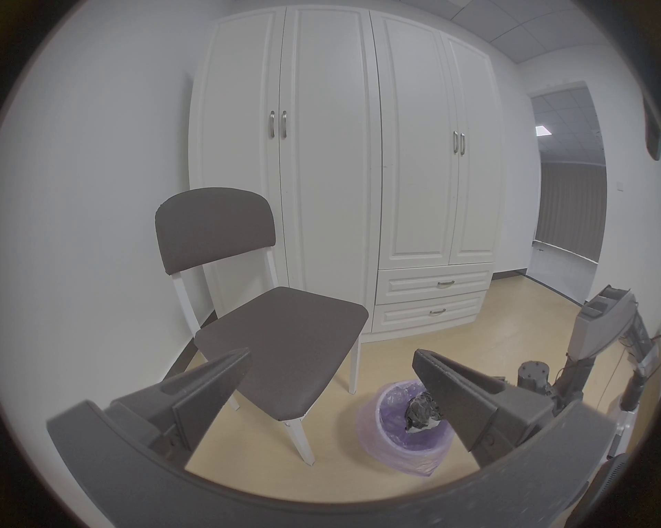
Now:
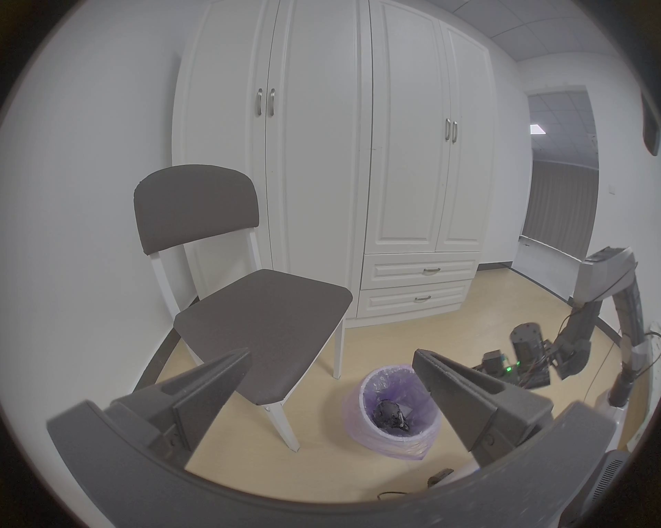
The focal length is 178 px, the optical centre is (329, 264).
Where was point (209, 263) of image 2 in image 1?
[227, 280]
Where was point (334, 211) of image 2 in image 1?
[348, 229]
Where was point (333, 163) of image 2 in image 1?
[346, 182]
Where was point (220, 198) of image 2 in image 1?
[238, 220]
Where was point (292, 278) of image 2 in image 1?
[308, 296]
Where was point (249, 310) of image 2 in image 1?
[268, 328]
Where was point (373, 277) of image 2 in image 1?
[388, 292]
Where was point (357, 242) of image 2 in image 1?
[371, 258]
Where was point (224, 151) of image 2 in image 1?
[240, 173]
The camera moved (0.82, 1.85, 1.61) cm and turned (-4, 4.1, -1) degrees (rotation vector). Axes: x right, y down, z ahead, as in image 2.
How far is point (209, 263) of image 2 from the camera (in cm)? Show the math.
In image 1: (227, 280)
Lens distortion: too large to triangulate
Depth ~ 68.5 cm
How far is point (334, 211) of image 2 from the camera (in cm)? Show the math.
In image 1: (348, 229)
Lens distortion: small
Corrected for the turn = (348, 229) rotated by (4, -4.1, 1) degrees = (336, 216)
Parallax in y = 216 - 211 = 5 px, too small to triangulate
Depth ~ 69.6 cm
